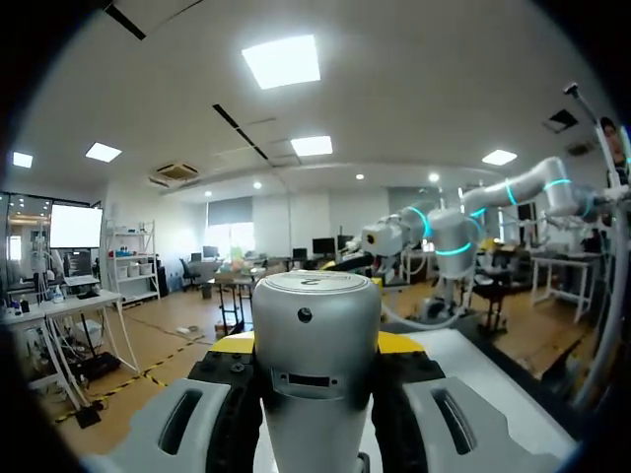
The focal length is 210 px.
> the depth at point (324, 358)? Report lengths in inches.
Around 2.6 inches.
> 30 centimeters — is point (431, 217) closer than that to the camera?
No
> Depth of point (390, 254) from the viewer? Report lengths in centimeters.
Roughly 44.4 centimeters from the viewpoint.
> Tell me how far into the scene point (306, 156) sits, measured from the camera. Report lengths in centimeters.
It's roughly 352.5 centimeters from the lens.
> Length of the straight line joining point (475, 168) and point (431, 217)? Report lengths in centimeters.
About 473.6 centimeters apart.
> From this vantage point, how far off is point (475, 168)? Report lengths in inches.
It's roughly 139.3 inches from the lens.
